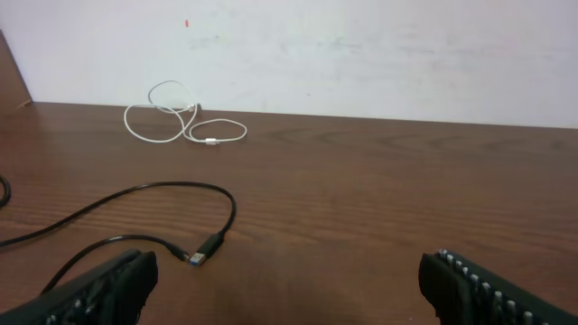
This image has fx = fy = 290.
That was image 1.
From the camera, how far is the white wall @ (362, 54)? around 55.0 cm
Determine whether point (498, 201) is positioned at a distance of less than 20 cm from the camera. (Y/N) N
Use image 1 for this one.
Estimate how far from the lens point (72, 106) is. around 60.8 cm
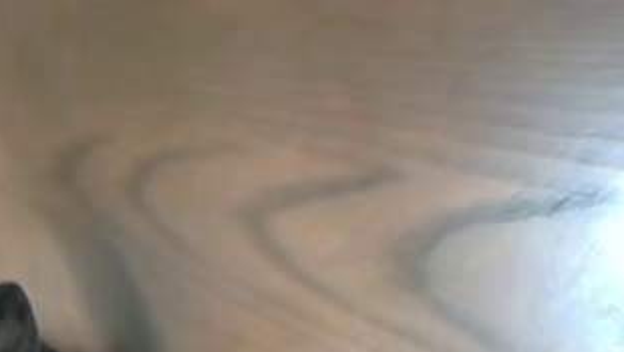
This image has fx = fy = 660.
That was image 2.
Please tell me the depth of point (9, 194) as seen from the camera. around 52.5 cm
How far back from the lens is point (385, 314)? around 29.1 cm
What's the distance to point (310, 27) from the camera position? around 27.1 cm
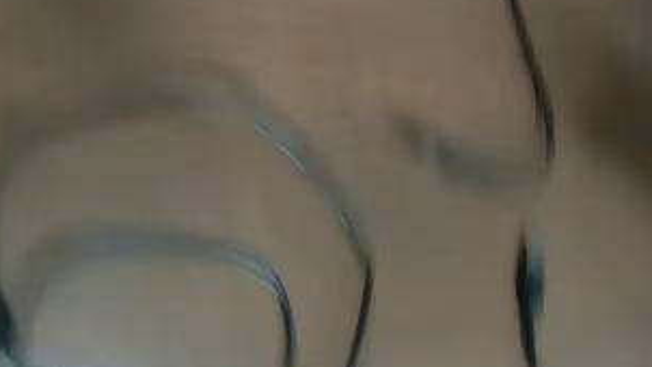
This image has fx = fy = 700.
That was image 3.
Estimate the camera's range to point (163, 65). around 34.5 cm
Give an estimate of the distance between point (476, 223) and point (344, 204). around 8.2 cm
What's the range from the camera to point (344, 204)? around 37.9 cm
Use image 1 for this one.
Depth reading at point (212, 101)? around 60.7 cm
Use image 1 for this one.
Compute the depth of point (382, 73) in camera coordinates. around 56.6 cm
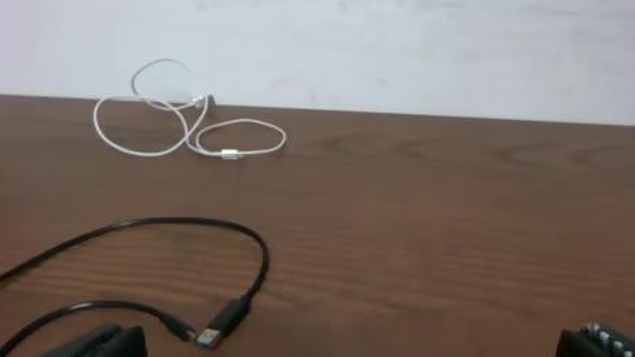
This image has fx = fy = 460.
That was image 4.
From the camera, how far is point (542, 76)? around 56.3 cm
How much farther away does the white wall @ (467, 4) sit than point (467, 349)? around 24.6 cm
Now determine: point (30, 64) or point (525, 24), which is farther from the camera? point (30, 64)
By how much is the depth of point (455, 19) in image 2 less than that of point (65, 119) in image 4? 36.7 cm
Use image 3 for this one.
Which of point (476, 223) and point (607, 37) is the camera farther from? point (607, 37)
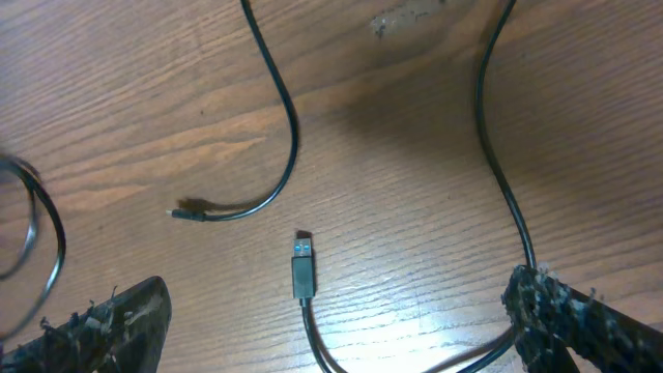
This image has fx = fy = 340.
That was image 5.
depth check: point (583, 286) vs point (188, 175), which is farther point (188, 175)
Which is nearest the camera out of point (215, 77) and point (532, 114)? point (532, 114)
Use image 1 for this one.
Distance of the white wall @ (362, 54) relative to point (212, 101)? around 31.1 cm
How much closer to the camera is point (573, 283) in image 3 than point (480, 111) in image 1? 16.2 cm
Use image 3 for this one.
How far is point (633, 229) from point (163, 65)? around 30.2 cm
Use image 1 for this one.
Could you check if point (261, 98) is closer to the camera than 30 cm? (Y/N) N
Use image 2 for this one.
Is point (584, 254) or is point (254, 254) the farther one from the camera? point (254, 254)
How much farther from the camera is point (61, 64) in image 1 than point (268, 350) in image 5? 34.0 cm
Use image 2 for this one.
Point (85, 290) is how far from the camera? around 48.0 cm
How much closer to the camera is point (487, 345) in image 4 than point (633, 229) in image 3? 17.4 cm
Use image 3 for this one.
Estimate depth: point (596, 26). around 47.8 cm
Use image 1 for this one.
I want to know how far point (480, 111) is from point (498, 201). around 27.9 cm
